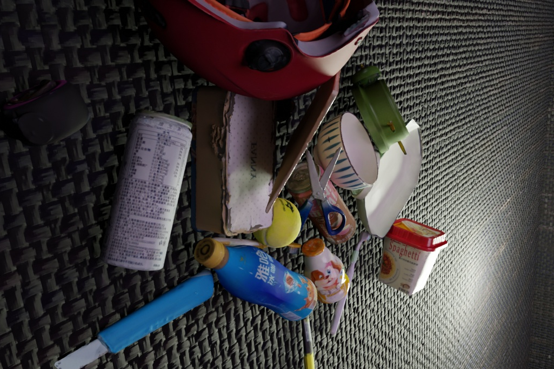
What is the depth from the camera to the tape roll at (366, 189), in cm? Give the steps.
Edges: (380, 155), (354, 198)
Real size across the line of sight ≈ 8.3 cm
Size in the image = √((380 - 354)² + (198 - 155)²) = 50 px
Focal length ≈ 500 px
Depth = focal length × real size / size in the image = 500 × 8.3 / 50 = 83.0 cm
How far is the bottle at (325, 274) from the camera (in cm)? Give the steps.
Edges: (307, 241), (341, 299)
Real size across the line of sight ≈ 10.3 cm
Size in the image = √((341 - 307)² + (299 - 241)²) = 67 px
Depth = focal length × real size / size in the image = 500 × 10.3 / 67 = 76.9 cm
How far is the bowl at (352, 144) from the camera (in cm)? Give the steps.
Edges: (326, 122), (369, 186)
Real size across the line of sight ≈ 11.6 cm
Size in the image = √((369 - 326)² + (186 - 122)²) = 77 px
Depth = focal length × real size / size in the image = 500 × 11.6 / 77 = 75.3 cm
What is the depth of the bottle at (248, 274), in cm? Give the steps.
Edges: (195, 245), (315, 306)
Real size across the line of sight ≈ 16.9 cm
Size in the image = √((315 - 195)² + (306 - 245)²) = 135 px
Depth = focal length × real size / size in the image = 500 × 16.9 / 135 = 62.6 cm
